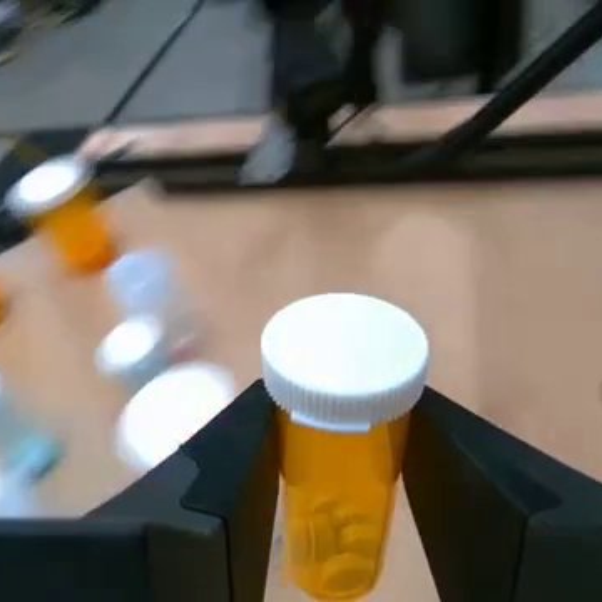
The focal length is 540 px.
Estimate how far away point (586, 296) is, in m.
0.466
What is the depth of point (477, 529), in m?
0.071
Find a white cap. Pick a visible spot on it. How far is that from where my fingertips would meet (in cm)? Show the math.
Where the fingertips would meet: pixel (342, 400), depth: about 11.0 cm
White cap: pixel (345, 345), depth: about 8.8 cm
Forward = object depth - fingertip depth = 8.8 - 11.0 = -2.2 cm
Right of the fingertips: about -0.1 cm
Down from the fingertips: about -1.3 cm
Total distance = sqrt(forward^2 + right^2 + down^2) = sqrt((-2.2)^2 + (-0.1)^2 + (-1.3)^2) = 2.6 cm
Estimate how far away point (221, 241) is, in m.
0.613
